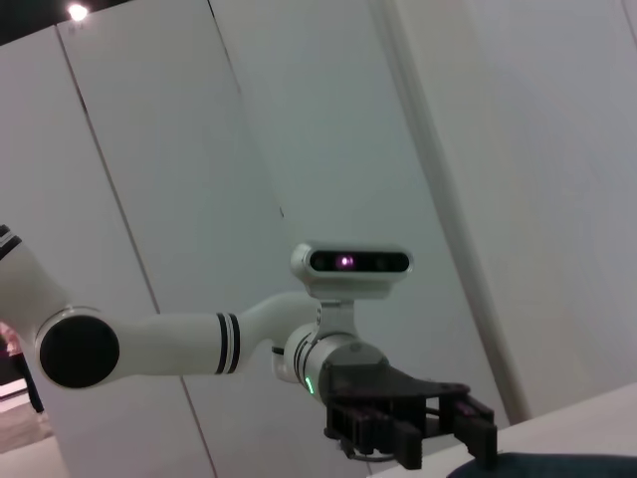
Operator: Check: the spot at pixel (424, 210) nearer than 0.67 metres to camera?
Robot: No.
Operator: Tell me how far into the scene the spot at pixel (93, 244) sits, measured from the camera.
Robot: 126.7 centimetres.
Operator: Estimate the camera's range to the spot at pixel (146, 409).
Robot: 130.9 centimetres.
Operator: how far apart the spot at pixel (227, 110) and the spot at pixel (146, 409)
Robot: 66.7 centimetres.
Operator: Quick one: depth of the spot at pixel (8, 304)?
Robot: 61.5 centimetres.
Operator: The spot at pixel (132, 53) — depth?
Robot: 127.4 centimetres.
